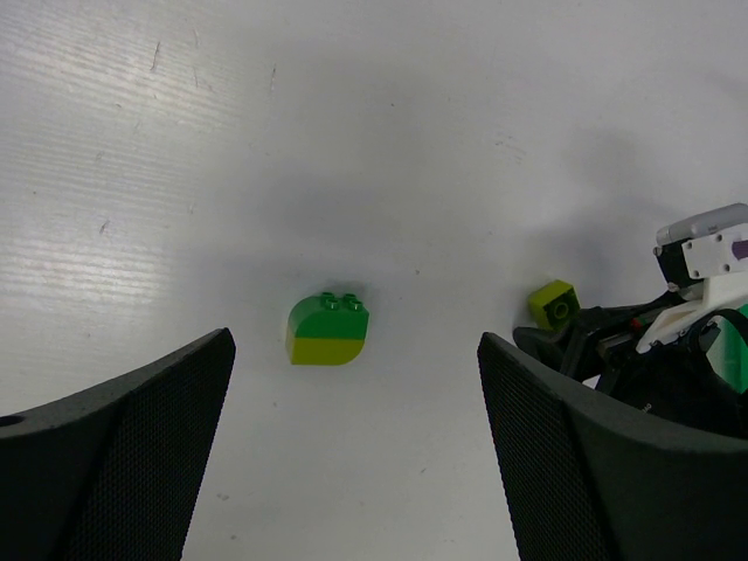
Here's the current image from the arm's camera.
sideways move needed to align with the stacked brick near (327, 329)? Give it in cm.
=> That's 2.4 cm left.
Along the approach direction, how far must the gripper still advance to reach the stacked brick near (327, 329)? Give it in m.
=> About 0.084 m.
